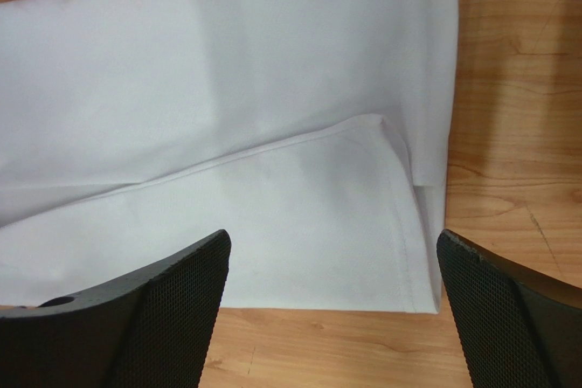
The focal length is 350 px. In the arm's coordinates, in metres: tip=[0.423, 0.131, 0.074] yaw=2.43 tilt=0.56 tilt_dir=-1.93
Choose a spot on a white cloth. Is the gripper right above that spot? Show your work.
White cloth: pixel (148, 87)
Going straight down, the gripper lands at: (357, 188)
Offset right in the image ≈ -0.126 m
Offset up in the image ≈ 0.058 m
Image right, in the arm's axes = (cos(yaw), sin(yaw)) = (cos(2.43), sin(2.43)) = (-0.757, 0.653)
Image up, in the arm's axes = (-sin(yaw), cos(yaw)) = (-0.653, -0.757)
Move = offset right · image right + offset up · image up = -0.126 · (-0.757, 0.653) + 0.058 · (-0.653, -0.757) = (0.058, -0.126) m
New position = tip + move = (0.423, 0.131) + (0.058, -0.126) = (0.481, 0.005) m
Distance to move = √(0.058² + (-0.126)²) = 0.139 m
Lined up (within 0.02 m)? 0.139 ≥ 0.02, so no
